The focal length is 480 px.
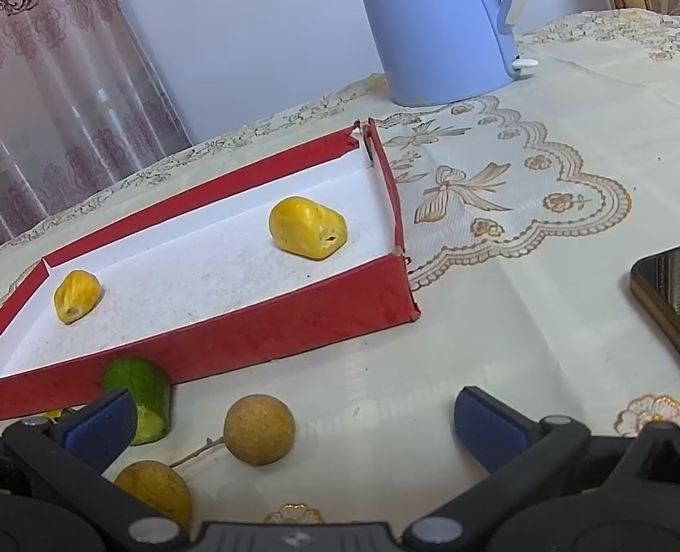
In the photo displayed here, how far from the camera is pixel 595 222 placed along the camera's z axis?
0.218m

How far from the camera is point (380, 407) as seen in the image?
17.5 cm

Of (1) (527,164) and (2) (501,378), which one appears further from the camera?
(1) (527,164)

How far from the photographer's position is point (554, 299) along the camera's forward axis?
0.614ft

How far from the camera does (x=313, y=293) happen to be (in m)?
0.195

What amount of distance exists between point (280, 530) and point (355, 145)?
32.5 cm

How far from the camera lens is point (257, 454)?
160 millimetres

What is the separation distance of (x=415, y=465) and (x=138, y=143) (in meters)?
1.389

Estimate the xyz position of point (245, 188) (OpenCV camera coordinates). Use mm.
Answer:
(-73, -68, 369)

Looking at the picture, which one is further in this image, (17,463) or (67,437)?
(67,437)

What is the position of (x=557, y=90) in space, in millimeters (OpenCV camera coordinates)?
(201, -166, 385)

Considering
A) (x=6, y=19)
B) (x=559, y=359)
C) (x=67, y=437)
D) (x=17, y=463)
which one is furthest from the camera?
(x=6, y=19)

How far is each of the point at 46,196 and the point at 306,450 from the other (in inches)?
45.05

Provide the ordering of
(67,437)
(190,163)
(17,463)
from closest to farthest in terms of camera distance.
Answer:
1. (17,463)
2. (67,437)
3. (190,163)

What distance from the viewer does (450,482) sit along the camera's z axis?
0.138m

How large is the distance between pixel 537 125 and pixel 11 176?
1.133 metres

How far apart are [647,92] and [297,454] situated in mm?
382

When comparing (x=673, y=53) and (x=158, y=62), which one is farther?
(x=158, y=62)

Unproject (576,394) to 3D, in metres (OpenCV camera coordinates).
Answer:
(0.079, 0.039, 0.144)

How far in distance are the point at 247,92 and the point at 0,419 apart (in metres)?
1.202

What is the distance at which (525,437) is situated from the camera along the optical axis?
0.311 ft

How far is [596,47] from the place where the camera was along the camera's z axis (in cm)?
46.5

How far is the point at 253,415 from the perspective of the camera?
163 millimetres
